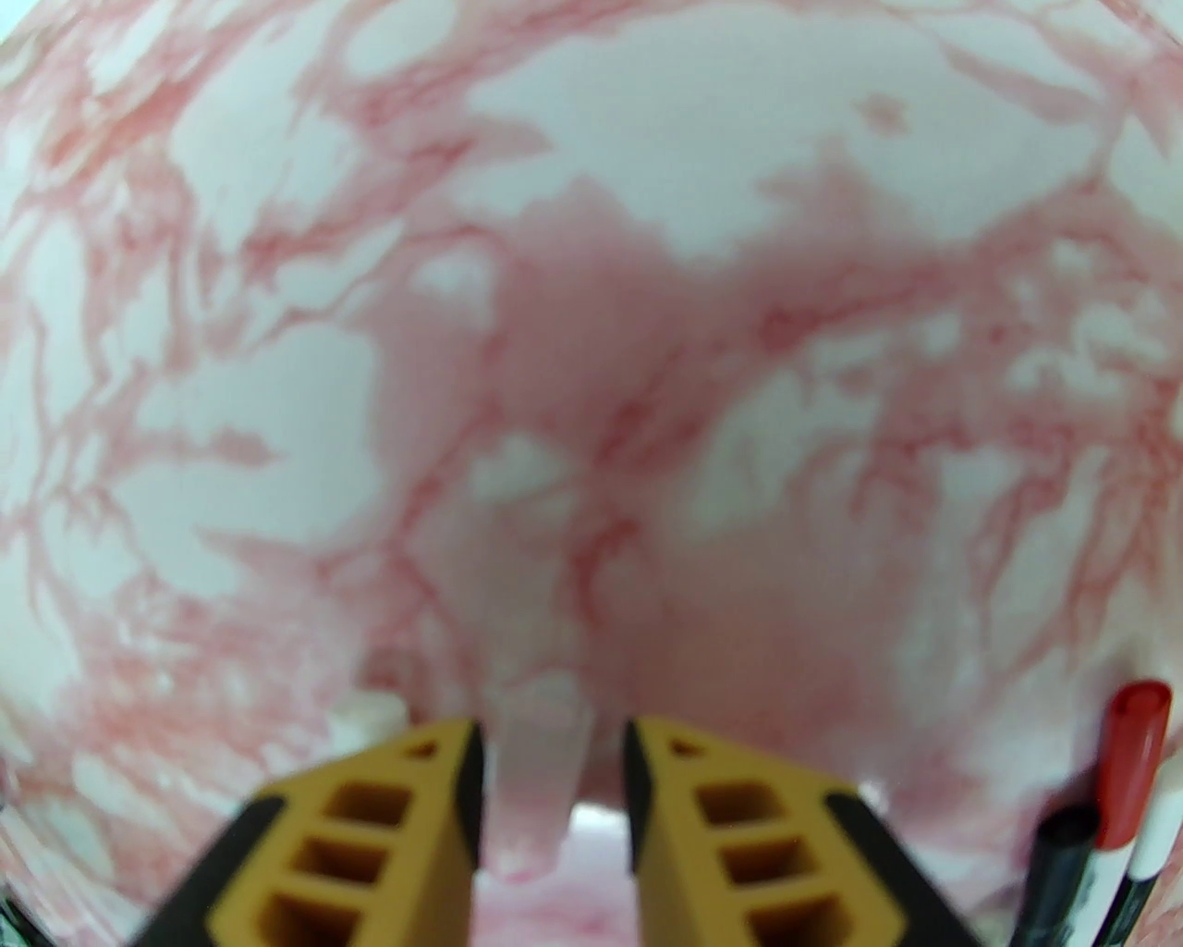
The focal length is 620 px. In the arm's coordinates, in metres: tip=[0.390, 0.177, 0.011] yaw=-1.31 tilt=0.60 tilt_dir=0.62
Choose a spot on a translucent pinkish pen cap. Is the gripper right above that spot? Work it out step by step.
Translucent pinkish pen cap: pixel (538, 785)
Where the gripper would land: (581, 732)
Gap right in the image: about -0.008 m
Gap up in the image: about -0.012 m
Image right, in the arm's axes = (cos(yaw), sin(yaw)) = (cos(-1.31), sin(-1.31)) = (0.258, -0.966)
Image up, in the arm's axes = (-sin(yaw), cos(yaw)) = (0.966, 0.258)
Move = gap right * image right + gap up * image up = -0.008 * (0.258, -0.966) + (-0.012) * (0.966, 0.258) = (-0.014, 0.005) m
Goal = tip + move = (0.390, 0.177) + (-0.014, 0.005) = (0.376, 0.182) m
Distance to move = sqrt((-0.014)^2 + 0.005^2) = 0.015 m
Lined up (within 0.02 m)? 0.015 < 0.02, so yes
